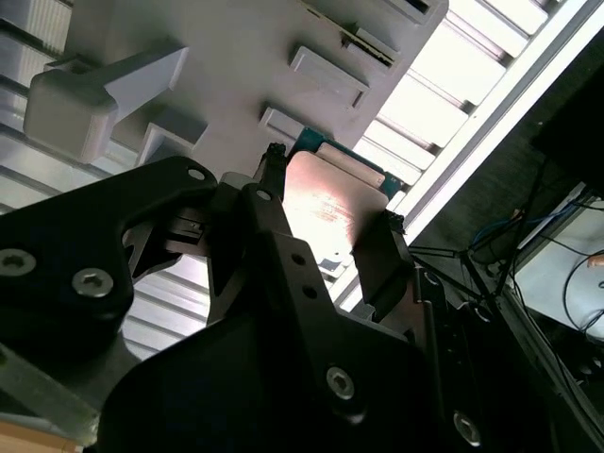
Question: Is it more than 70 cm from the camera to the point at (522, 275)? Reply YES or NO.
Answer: YES.

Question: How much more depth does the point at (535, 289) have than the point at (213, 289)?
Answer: From the camera, the point at (535, 289) is more distant than the point at (213, 289) by 121.0 cm.

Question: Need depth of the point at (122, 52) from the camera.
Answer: The camera's distance to the point at (122, 52) comes out to 26.3 cm.

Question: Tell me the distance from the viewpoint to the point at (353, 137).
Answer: As far as I can tell, the point at (353, 137) is 29.4 cm from the camera.

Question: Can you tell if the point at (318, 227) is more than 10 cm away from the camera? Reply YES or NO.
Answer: YES.

